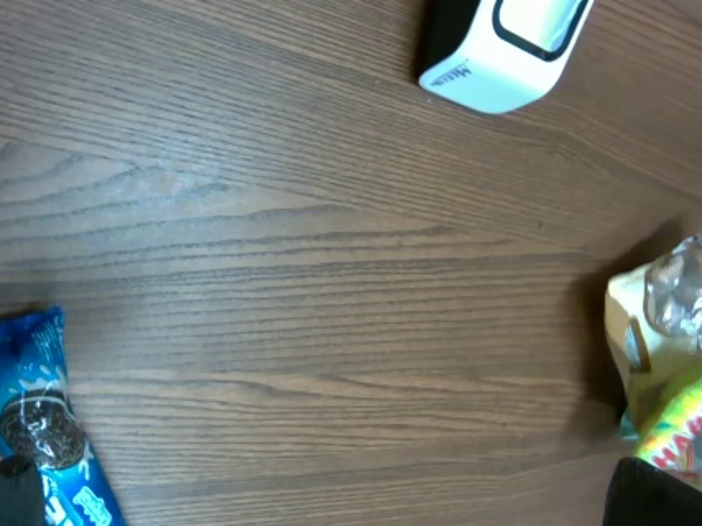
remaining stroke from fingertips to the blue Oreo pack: 14.8 cm
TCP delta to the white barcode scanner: 11.7 cm right, 7.0 cm up and 30.8 cm forward
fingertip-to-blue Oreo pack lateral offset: 15.1 cm left
